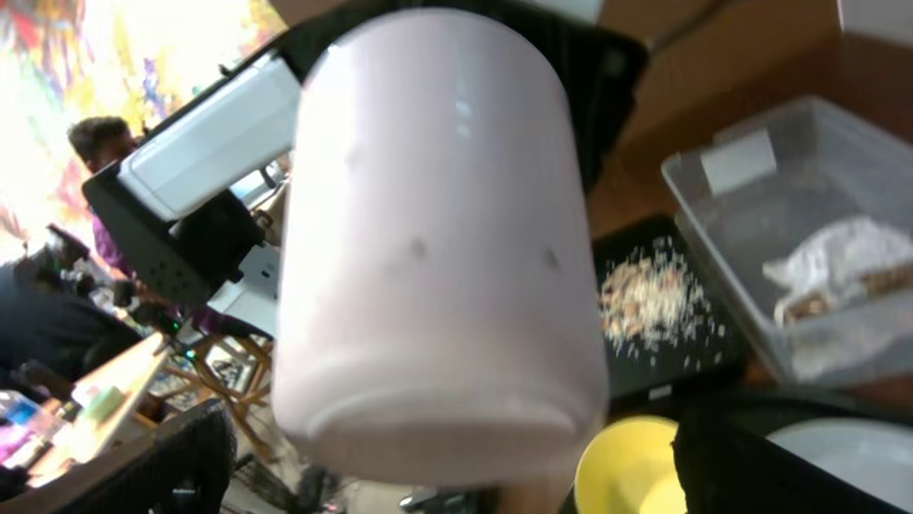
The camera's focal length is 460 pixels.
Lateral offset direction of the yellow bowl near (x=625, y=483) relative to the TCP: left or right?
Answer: right
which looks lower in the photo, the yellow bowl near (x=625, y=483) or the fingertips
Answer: the yellow bowl near (x=625, y=483)
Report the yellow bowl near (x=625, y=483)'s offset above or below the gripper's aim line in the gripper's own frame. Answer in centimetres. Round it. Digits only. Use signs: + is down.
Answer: 31
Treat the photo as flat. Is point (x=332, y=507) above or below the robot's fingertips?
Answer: below
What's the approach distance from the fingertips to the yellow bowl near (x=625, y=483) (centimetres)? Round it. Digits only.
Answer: 24
